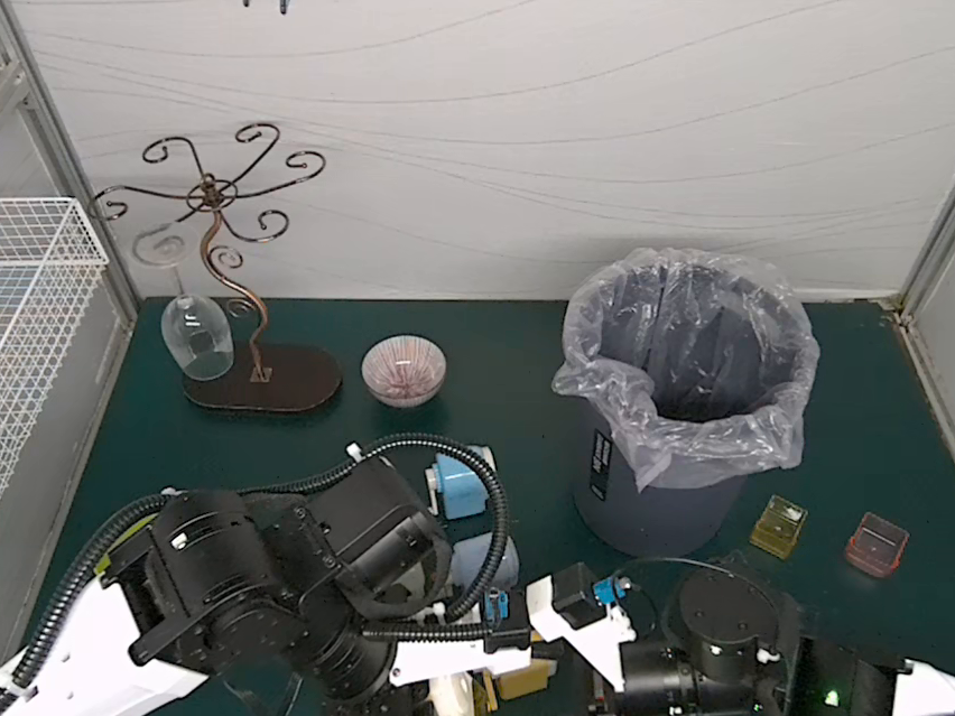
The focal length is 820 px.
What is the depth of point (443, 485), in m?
0.957
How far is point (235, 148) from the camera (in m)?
0.954
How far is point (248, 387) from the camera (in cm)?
111.9
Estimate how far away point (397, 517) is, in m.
0.451
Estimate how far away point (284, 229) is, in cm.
84.3
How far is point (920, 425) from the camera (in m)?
1.124
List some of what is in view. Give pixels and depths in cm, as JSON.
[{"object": "red transparent shavings tray", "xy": [877, 547], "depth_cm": 97.5}, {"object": "clear plastic bin liner", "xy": [692, 362], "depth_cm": 97.3}, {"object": "striped ceramic bowl", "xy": [402, 370], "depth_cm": 113.5}, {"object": "dark oval glass rack", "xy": [302, 380], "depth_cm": 113.3}, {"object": "grey trash bin", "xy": [682, 521], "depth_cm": 98.4}, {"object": "hanging wine glass", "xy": [196, 335], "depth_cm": 91.4}]
